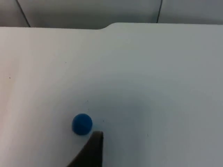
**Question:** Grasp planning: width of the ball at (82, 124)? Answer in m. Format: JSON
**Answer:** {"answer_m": 0.041}

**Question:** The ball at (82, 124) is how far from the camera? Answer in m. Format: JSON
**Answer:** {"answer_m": 0.423}

